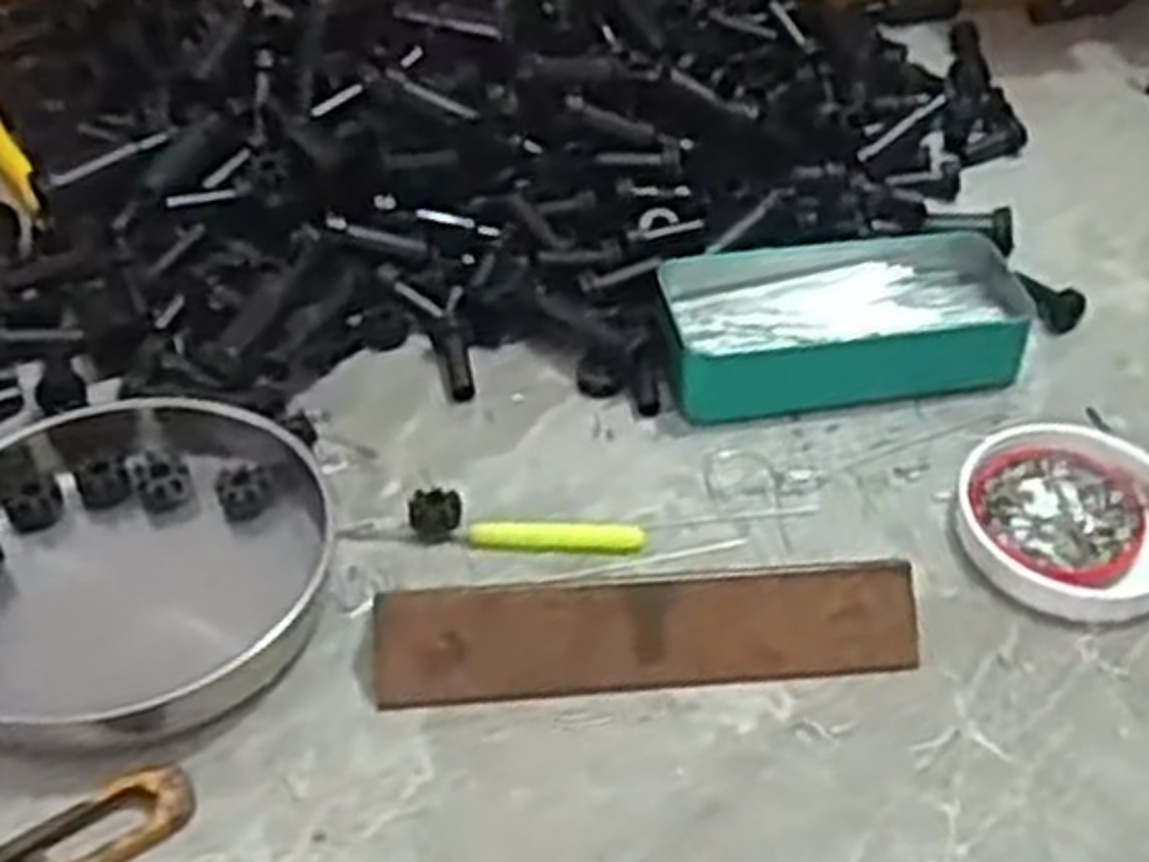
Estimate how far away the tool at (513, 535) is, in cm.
52.8
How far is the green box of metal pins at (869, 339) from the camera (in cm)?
62.3
